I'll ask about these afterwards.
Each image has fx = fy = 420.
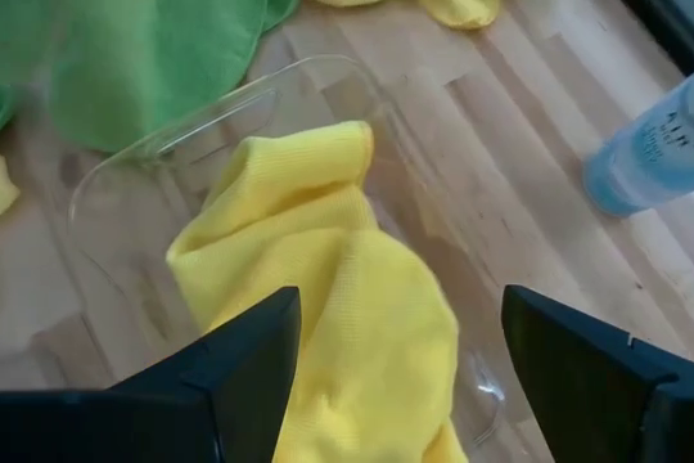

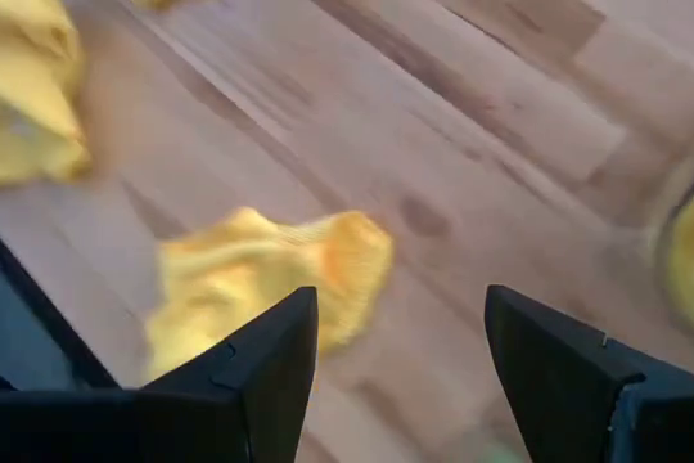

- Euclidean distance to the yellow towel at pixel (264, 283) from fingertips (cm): 16.6
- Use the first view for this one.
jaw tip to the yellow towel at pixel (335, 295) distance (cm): 10.7
